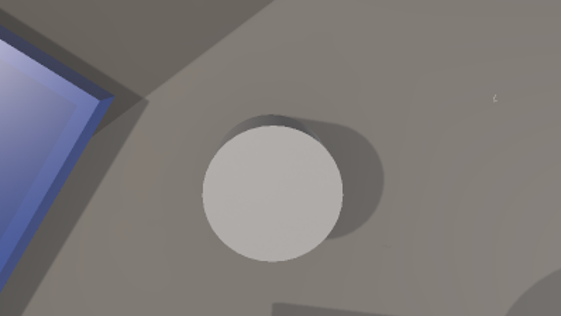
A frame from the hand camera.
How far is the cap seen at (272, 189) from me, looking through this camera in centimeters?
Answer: 15.4cm
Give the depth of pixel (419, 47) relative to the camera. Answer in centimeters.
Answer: 17.6cm
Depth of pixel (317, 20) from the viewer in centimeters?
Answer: 17.3cm
